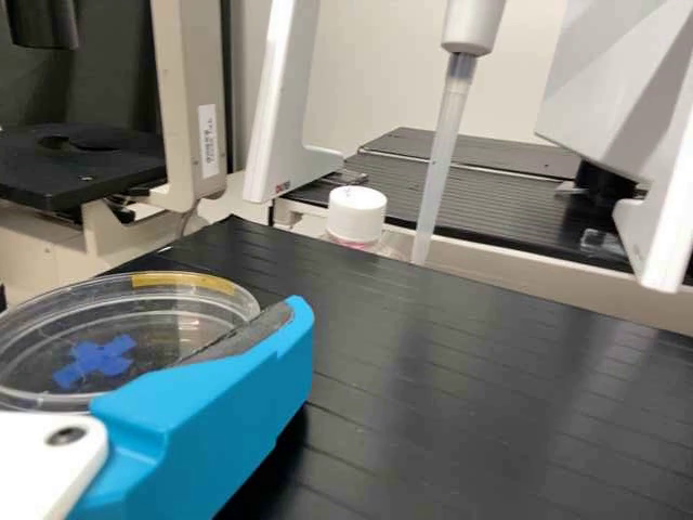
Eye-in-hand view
Please compare pixel (543, 268) and pixel (519, 206) and say which is nearer to the camera.
Closer: pixel (543, 268)
Estimate how far pixel (78, 239) lies from pixel (170, 180) in the physical scene. Use cm.
I'd say 9.1 centimetres.
What's the depth of pixel (299, 450) in this frame? Use cm.
15.4 centimetres from the camera.
